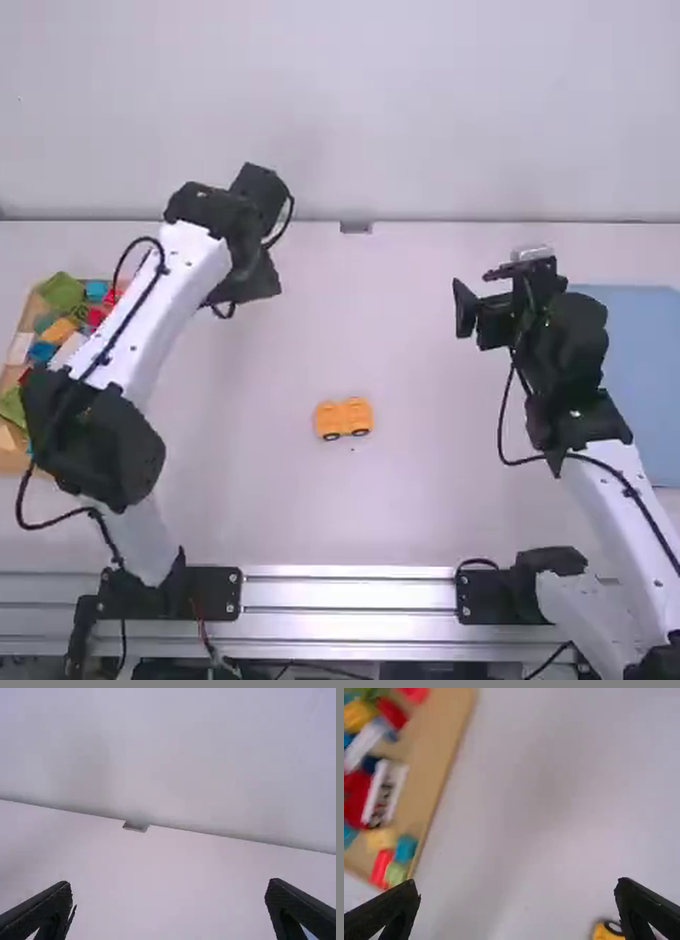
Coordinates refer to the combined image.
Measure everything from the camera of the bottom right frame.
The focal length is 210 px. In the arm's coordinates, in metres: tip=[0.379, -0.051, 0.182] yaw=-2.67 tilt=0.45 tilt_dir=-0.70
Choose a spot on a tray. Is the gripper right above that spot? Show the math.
Tray: at (441, 743)
Where the gripper would land: (544, 833)
Error right in the image ≈ -0.158 m
Error up in the image ≈ 0.139 m
Image right, in the arm's axes = (cos(yaw), sin(yaw)) = (cos(-2.67), sin(-2.67)) = (-0.891, -0.454)
Image up, in the arm's axes = (-sin(yaw), cos(yaw)) = (0.454, -0.891)
Move = error right × image right + error up × image up = -0.158 × (-0.891, -0.454) + 0.139 × (0.454, -0.891) = (0.204, -0.052) m
New position = tip + move = (0.379, -0.051) + (0.204, -0.052) = (0.583, -0.103) m
Length of the move = √(0.204² + (-0.052)²) = 0.211 m
Lined up (within 0.02 m)? 0.211 ≥ 0.02, so no
